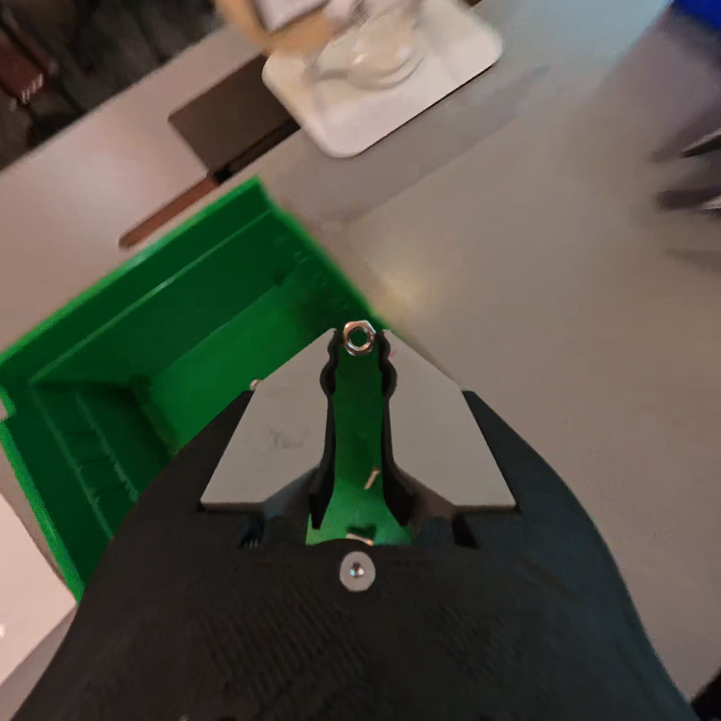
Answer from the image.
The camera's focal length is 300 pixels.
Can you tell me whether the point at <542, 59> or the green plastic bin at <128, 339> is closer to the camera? the green plastic bin at <128, 339>
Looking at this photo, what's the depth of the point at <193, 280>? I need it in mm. 226 mm
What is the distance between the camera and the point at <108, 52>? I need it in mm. 1338 mm
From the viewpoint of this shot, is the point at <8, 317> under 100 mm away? no
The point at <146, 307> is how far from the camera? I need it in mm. 217 mm
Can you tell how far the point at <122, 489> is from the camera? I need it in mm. 209 mm
